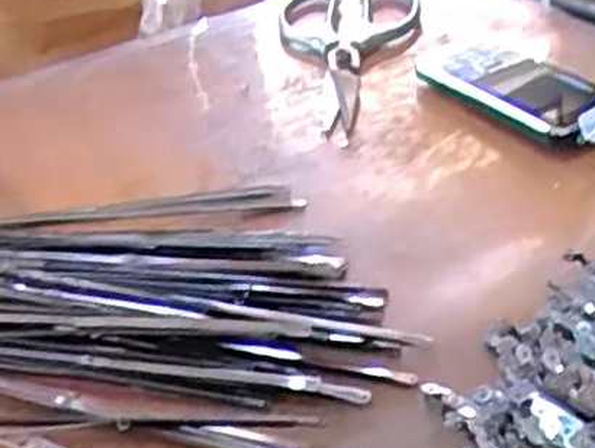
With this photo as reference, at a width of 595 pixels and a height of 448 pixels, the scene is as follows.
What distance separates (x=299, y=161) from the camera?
0.488 m

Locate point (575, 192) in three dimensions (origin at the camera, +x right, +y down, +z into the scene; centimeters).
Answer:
(13.6, -1.6, 44.1)

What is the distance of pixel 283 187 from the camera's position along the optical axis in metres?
0.465

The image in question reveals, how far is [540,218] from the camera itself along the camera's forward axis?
0.425m

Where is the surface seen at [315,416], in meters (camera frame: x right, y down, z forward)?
(0.007, 0.069, 0.330)

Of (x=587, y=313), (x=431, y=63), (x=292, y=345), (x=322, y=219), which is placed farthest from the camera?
(x=431, y=63)

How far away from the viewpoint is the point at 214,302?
37.5cm

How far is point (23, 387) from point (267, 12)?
38.6 cm

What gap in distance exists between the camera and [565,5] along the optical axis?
0.614m

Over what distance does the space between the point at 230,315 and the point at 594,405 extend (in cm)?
15.1

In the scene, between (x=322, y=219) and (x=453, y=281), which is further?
(x=322, y=219)

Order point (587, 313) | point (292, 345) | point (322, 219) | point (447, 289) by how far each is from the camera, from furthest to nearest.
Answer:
point (322, 219), point (447, 289), point (292, 345), point (587, 313)

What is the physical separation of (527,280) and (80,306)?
19.0cm

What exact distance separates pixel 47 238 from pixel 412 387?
190 mm

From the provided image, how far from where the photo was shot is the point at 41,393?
1.155 feet

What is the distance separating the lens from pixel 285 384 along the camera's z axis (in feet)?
1.126

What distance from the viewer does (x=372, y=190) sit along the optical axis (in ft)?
1.510

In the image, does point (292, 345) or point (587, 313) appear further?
point (292, 345)

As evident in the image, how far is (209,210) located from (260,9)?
0.270 m

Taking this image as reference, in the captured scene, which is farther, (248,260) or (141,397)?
(248,260)

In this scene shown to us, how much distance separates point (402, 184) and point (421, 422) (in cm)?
16.1

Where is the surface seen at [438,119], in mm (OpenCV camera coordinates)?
(80, -59, 515)

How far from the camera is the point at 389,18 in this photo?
63.6 centimetres
